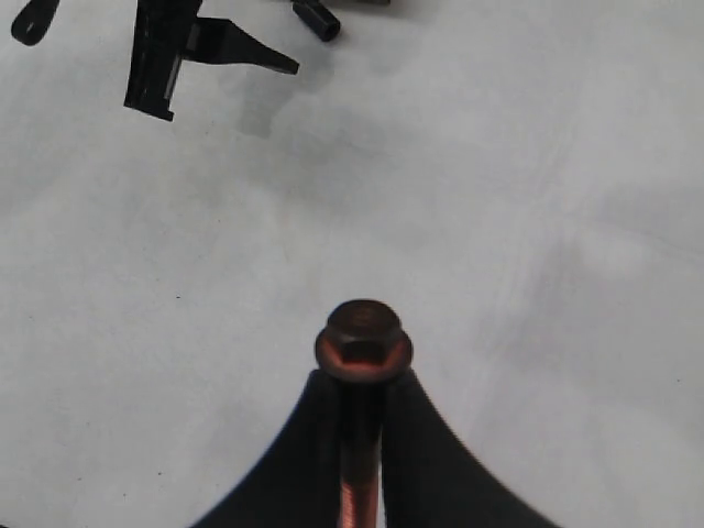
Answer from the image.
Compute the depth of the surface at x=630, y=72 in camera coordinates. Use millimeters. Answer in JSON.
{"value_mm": 372}
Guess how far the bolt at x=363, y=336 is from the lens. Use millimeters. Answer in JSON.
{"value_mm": 99}
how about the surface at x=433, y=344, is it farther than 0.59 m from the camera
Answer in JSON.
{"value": false}
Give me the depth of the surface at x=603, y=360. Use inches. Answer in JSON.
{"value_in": 12.9}
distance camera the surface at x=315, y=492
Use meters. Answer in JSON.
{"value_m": 0.074}
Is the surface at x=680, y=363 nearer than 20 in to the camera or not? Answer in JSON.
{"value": true}
